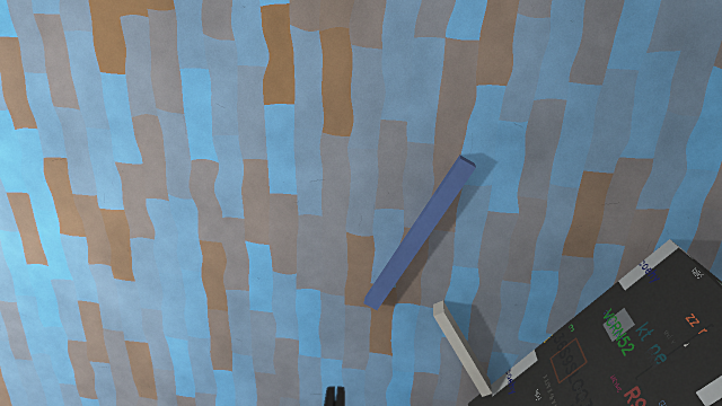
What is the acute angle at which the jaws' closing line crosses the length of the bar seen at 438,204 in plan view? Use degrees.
61
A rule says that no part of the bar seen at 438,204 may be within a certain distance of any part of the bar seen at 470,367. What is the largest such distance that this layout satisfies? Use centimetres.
4.2
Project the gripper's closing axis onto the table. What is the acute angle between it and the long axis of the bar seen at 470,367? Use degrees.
60
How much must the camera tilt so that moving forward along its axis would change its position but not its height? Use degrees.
66
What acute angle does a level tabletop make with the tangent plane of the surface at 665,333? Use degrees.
90
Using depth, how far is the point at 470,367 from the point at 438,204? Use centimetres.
15.7
